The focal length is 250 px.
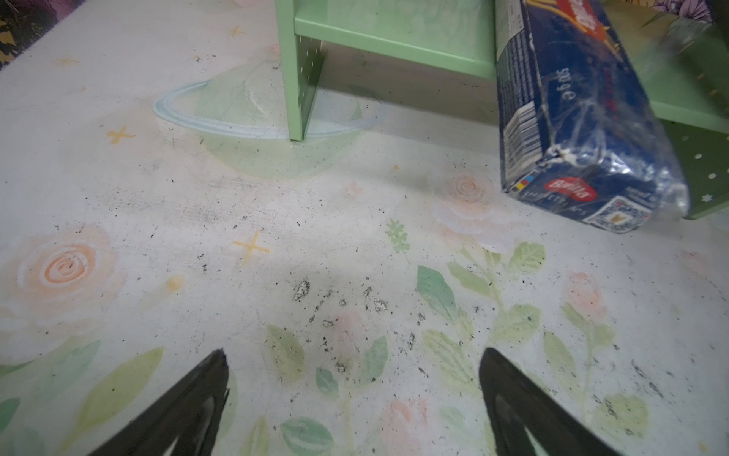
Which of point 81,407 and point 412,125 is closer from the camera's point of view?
point 81,407

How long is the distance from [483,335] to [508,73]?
189mm

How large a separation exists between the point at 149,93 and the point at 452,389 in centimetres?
41.9

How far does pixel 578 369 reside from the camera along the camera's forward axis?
21.5 cm

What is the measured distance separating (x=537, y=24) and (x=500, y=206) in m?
0.166

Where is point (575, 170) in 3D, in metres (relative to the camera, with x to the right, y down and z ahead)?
(0.099, -0.022, 0.116)

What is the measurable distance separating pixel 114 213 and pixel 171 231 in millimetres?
52

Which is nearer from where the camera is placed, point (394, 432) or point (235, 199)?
point (394, 432)

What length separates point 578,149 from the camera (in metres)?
0.112

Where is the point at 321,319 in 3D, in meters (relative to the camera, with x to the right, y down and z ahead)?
(-0.029, 0.075, 0.208)

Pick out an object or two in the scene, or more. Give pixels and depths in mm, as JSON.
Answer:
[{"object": "floral-printed tabletop", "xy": [236, 198], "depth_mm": 248}]

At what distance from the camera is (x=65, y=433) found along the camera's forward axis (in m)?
0.159

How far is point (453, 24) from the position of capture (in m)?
0.210

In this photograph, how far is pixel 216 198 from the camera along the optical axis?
0.804 ft

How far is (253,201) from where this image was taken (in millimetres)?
249

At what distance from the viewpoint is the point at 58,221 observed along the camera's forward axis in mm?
216

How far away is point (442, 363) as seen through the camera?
204 millimetres

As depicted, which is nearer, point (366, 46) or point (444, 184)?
point (366, 46)
